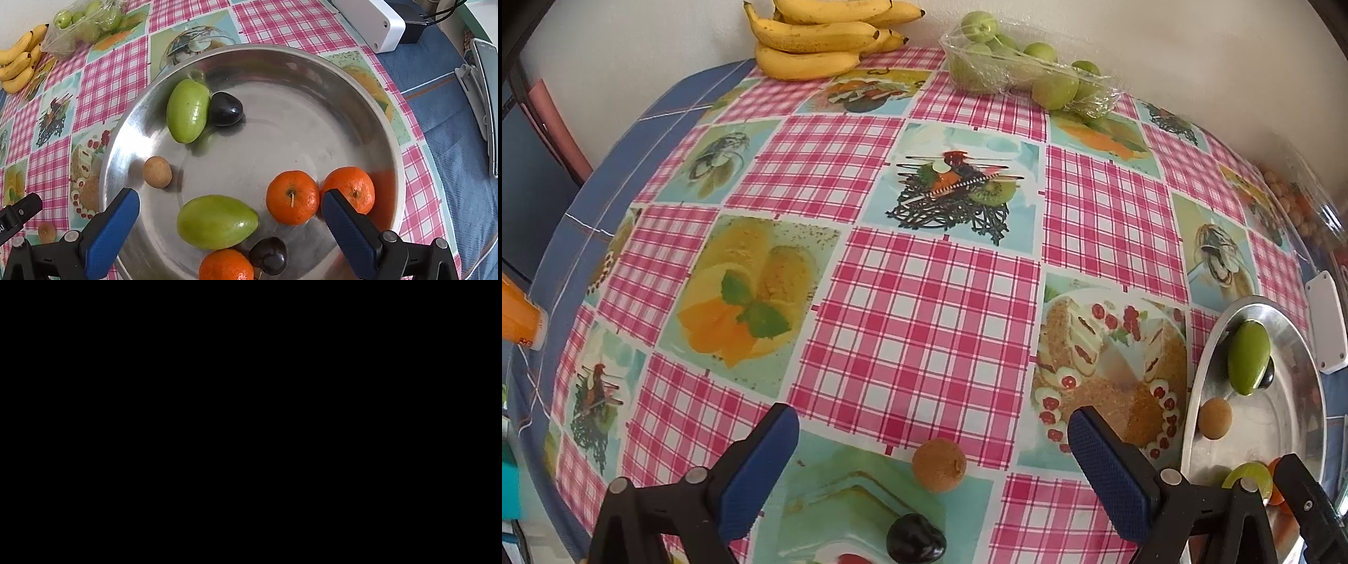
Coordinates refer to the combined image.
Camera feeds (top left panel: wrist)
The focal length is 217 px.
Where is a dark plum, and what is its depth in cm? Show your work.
Position in the image: (226, 109)
Endpoints: (209, 107), (244, 113)
Span in pixels = √((244 − 209)² + (113 − 107)²) = 36 px
Physical span ≈ 2.9 cm
Distance from the camera = focal length × physical span / span in pixels = 217 × 2.9 / 36 = 17.5 cm
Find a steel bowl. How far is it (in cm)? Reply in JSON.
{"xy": [304, 62], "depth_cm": 16.8}
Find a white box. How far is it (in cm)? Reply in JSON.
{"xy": [368, 13], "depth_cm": 17.8}
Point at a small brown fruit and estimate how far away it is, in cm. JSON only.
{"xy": [157, 172], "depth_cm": 16.1}
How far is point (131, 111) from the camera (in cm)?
17.7
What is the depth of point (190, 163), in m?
0.181
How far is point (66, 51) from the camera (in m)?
0.295
